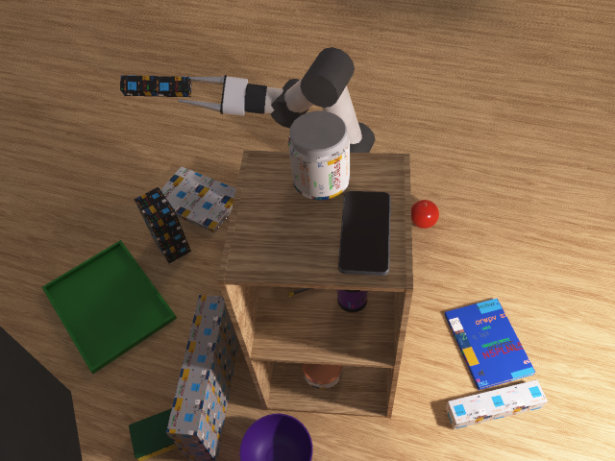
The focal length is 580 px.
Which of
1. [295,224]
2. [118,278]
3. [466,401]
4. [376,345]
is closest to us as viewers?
[295,224]

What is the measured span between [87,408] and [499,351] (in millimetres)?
887

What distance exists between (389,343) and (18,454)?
58.3 centimetres

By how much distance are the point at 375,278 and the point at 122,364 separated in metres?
0.76

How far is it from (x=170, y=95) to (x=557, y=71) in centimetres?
116.2

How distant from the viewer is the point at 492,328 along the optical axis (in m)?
1.27

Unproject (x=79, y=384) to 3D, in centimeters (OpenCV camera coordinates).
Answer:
(-50.0, 33.8, 126.5)

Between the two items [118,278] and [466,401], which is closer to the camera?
[466,401]

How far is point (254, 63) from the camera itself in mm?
1881

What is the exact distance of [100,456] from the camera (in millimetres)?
1171

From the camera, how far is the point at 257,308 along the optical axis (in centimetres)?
104.1

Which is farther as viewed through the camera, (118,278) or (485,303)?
(118,278)

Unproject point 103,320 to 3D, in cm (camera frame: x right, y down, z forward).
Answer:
(-47.8, 21.0, 135.2)

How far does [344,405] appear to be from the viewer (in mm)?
1193

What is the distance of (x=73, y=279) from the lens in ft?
4.68

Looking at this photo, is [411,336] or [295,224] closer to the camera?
[295,224]

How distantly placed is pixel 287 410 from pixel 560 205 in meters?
0.86

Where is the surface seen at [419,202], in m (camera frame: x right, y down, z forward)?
(0.276, -0.070, 1.427)

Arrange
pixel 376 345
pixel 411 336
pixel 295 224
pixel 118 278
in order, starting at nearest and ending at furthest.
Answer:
pixel 295 224 < pixel 376 345 < pixel 411 336 < pixel 118 278

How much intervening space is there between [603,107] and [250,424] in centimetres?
132.1

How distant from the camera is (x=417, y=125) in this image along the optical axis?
1670 millimetres

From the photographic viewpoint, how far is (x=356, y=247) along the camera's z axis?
795mm

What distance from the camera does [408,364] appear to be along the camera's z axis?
124.6 cm
